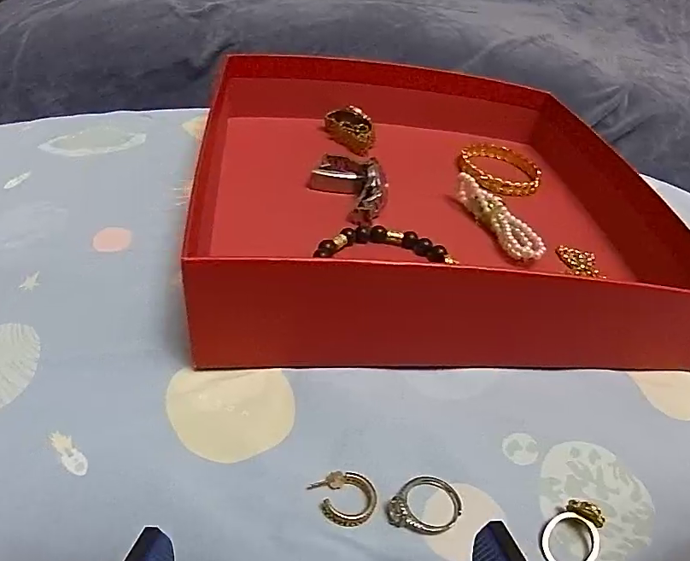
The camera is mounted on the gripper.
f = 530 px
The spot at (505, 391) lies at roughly 19.9 centimetres from the camera.
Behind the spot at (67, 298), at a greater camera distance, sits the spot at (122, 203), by 6.0 centimetres.
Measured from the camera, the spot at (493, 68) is 78.3 centimetres away.
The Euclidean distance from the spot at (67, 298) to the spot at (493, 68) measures 76.0 centimetres.
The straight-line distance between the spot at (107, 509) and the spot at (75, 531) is 1.3 centimetres.
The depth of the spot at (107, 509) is 14.0 centimetres.
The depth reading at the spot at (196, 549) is 13.4 centimetres.
